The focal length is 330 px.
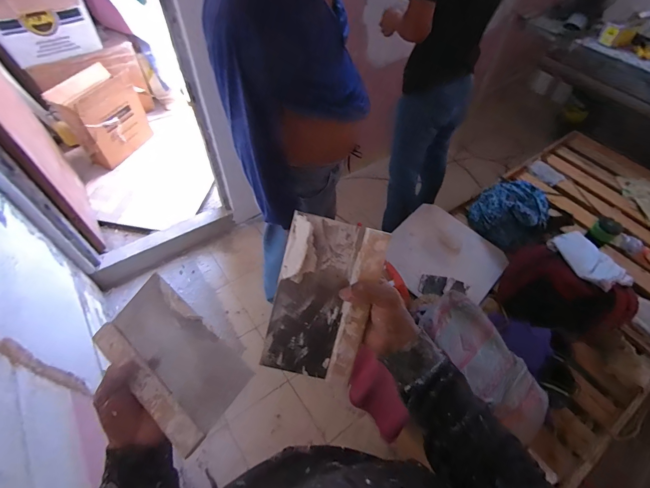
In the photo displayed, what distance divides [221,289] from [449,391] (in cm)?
170.9

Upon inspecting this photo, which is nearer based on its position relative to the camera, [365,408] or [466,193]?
[365,408]

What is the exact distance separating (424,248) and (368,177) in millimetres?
1221

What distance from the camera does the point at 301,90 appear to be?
0.73 m

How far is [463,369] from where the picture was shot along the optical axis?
946 millimetres

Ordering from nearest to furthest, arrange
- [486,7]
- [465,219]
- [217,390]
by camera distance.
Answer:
[217,390] → [486,7] → [465,219]

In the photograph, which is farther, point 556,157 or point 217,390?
point 556,157

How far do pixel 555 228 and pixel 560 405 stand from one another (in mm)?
829

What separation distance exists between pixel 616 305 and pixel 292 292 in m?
1.31

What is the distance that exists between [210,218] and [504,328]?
65.32 inches

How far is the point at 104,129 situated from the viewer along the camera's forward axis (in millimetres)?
2309

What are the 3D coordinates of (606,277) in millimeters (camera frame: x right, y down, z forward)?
(949, 112, 1124)

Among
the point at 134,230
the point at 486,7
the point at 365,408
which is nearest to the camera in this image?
the point at 365,408

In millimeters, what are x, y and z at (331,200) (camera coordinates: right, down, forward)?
(29, -185, 1423)

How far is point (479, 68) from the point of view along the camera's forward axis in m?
2.38

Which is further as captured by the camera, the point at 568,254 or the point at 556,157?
the point at 556,157

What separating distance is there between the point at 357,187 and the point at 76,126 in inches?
79.83

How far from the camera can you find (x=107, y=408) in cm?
39.2

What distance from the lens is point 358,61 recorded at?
6.197 feet

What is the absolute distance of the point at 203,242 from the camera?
2.08 metres

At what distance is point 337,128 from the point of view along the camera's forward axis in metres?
0.88

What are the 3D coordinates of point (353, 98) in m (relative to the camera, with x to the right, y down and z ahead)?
(0.074, -0.374, 0.856)

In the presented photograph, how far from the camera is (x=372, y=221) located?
109.71 inches
